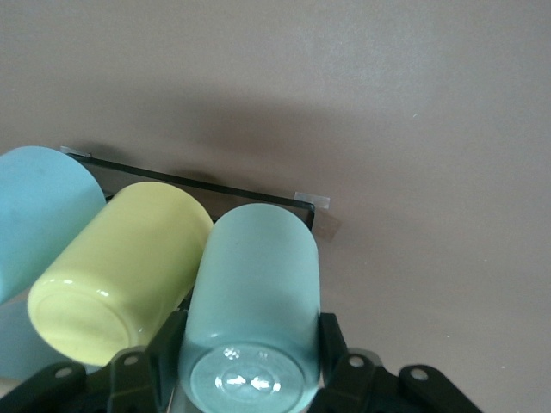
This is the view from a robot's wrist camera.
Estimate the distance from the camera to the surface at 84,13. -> 25.0 centimetres, roughly.
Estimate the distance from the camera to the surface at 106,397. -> 10.2 centimetres, roughly.
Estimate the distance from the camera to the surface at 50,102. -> 27.6 centimetres, roughly.
